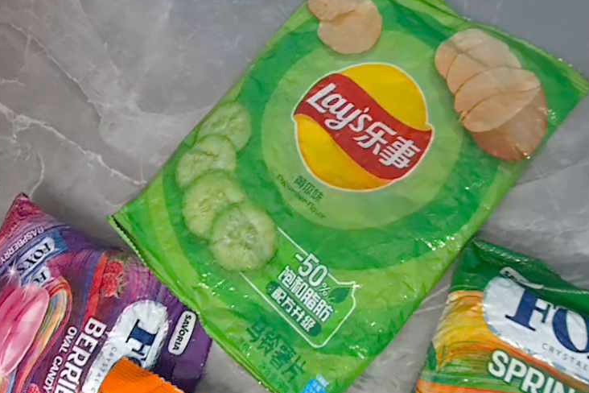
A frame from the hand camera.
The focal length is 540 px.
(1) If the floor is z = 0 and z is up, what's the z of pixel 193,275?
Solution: 29 mm.
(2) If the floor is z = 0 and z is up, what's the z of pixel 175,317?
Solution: 15 mm.
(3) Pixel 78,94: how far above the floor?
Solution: 0 mm.
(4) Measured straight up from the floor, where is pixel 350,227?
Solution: 16 mm.
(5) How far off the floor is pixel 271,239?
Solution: 18 mm.
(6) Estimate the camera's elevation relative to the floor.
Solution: 297 mm.
